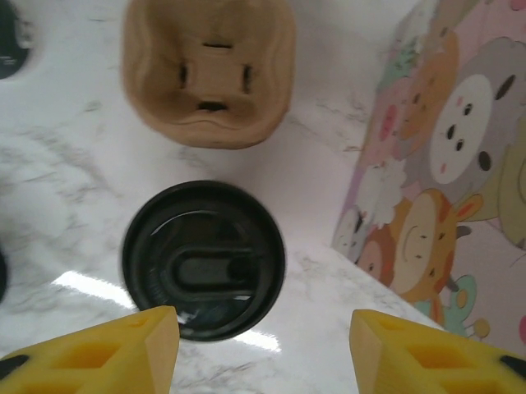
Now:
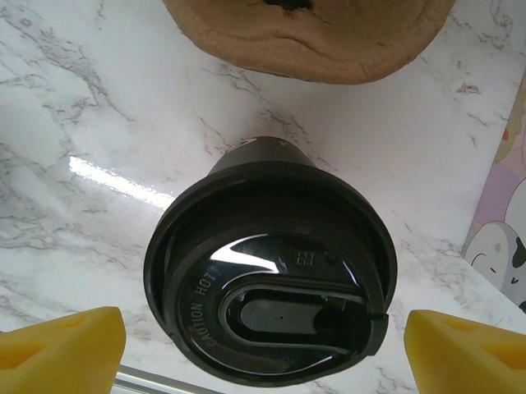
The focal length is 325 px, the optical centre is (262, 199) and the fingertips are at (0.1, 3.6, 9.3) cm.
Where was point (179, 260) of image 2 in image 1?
[138, 240]
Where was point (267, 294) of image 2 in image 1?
[194, 254]
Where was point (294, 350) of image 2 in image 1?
[220, 299]
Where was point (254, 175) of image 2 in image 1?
[182, 186]
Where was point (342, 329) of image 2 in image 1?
[248, 278]
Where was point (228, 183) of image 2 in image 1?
[167, 192]
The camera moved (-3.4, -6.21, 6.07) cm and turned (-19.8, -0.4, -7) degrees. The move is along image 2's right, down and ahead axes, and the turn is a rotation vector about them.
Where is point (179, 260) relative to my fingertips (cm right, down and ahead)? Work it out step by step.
Match in image 1: (138, 240)
Lens distortion: small
Without the rotation = (138, 240) rotated by (19.8, 0.4, 7) degrees = (140, 111)
Disparity in y = 111 - 260 = -149 px
Pixels from centre = 111 - 199 = -88 px
Depth = (focal length * move down - pixels from centre * move ahead) / disparity = (325 * (-6.21) - (-88) * 6.07) / (-149) = (-2018.25 - (-534.16)) / (-149) = -1484.09 / (-149) = 10.0 cm
Right of the camera = (x - centre x) * depth / focal length = (179 - 262) * 10.0 / 325 = -2.6 cm
Down from the camera = (y - centre y) * depth / focal length = (260 - 199) * 10.0 / 325 = 1.9 cm
From the fingertips = (right, down, depth) - fingertips = (-2.6, 1.9, 10.0) - (0.1, 3.6, 9.3) = (-2.7, -1.7, 0.7) cm
Is that point where the fingertips would close? maybe
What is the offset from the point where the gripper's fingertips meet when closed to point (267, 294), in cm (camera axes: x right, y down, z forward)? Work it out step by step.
Match in image 1: (194, 254)
Lens distortion: small
Without the rotation = (194, 254) rotated by (19.8, 0.4, 7) degrees = (197, 132)
Disparity in y = 132 - 294 = -162 px
Pixels from centre = 132 - 199 = -67 px
Depth = (focal length * move down - pixels from centre * move ahead) / disparity = (325 * (-6.21) - (-67) * 6.07) / (-162) = (-2018.25 - (-406.69)) / (-162) = -1611.56 / (-162) = 9.9 cm
Right of the camera = (x - centre x) * depth / focal length = (267 - 262) * 9.9 / 325 = 0.2 cm
Down from the camera = (y - centre y) * depth / focal length = (294 - 199) * 9.9 / 325 = 2.9 cm
From the fingertips = (right, down, depth) - fingertips = (0.2, 2.9, 9.9) - (0.1, 3.6, 9.3) = (0.1, -0.7, 0.6) cm
Is that point where the fingertips would close? maybe
